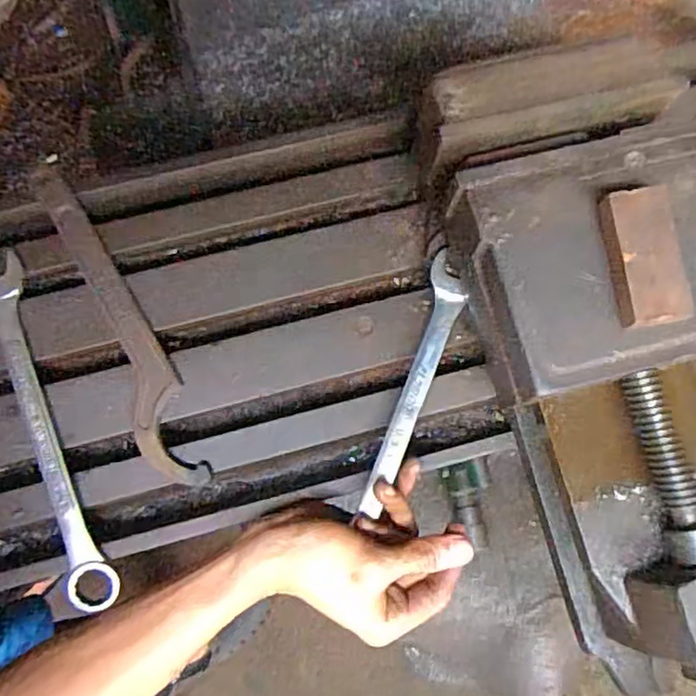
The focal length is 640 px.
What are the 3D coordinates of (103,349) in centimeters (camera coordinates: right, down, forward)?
(-17.1, 0.1, 45.2)

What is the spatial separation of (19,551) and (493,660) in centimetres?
42.3

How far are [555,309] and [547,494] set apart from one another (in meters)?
0.137

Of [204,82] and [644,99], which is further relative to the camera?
[204,82]

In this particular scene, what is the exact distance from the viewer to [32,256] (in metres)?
0.460

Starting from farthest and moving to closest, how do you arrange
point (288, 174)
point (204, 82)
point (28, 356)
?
point (204, 82) > point (288, 174) > point (28, 356)

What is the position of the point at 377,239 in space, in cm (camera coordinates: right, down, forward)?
(2.2, -8.0, 47.3)

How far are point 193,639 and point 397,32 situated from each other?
613mm

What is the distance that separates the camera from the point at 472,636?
23.49 inches

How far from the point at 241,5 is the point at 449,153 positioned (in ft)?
1.386

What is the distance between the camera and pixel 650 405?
36.3cm

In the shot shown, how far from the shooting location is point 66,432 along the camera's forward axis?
432mm

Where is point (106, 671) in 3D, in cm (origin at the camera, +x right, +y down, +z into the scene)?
(-14.2, 19.0, 37.4)

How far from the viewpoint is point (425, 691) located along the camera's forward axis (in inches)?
51.66

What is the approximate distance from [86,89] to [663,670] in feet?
5.086

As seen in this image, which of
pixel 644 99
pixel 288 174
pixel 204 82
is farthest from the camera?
pixel 204 82

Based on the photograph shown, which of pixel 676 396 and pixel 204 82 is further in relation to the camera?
pixel 204 82

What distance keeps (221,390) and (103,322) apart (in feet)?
0.317

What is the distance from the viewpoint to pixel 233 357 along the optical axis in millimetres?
448

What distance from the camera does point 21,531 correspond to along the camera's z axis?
0.440 metres

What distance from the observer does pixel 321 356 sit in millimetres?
454

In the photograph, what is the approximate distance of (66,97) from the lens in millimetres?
1468
